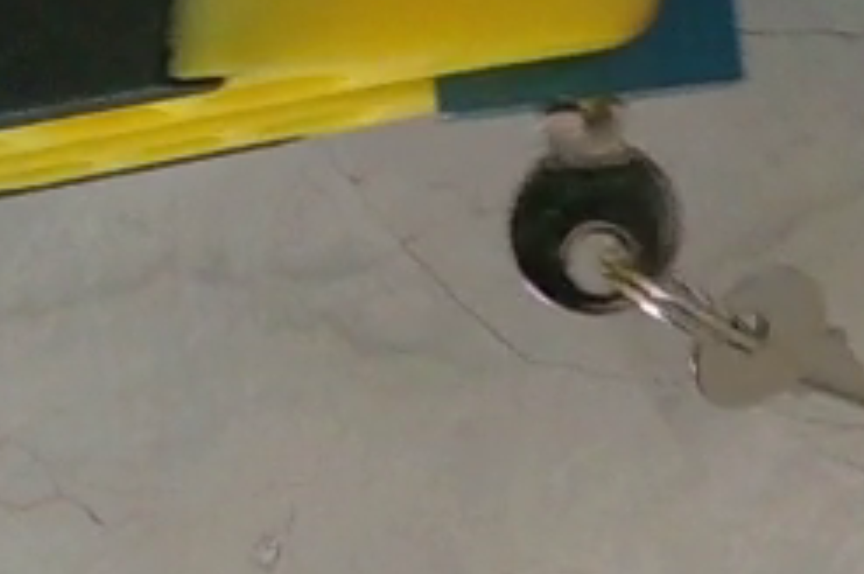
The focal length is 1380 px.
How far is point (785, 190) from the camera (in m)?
0.193
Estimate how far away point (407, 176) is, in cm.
22.1
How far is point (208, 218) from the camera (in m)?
0.238
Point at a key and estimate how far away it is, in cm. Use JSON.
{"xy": [788, 344], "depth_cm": 18.7}
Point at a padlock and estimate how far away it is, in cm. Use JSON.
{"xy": [687, 47], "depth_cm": 10.5}
